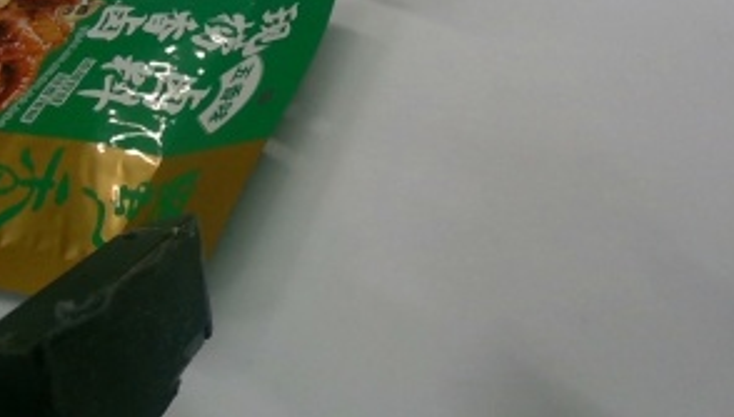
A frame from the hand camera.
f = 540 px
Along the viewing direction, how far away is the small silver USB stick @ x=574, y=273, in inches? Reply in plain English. I don't see a small silver USB stick.
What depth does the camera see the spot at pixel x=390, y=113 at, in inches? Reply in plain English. Along the camera's viewing axis, the spot at pixel x=390, y=113 is 8.5 inches out.
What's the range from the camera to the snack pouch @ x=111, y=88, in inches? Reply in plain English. In this image, the depth of the snack pouch @ x=111, y=88 is roughly 9.0 inches.
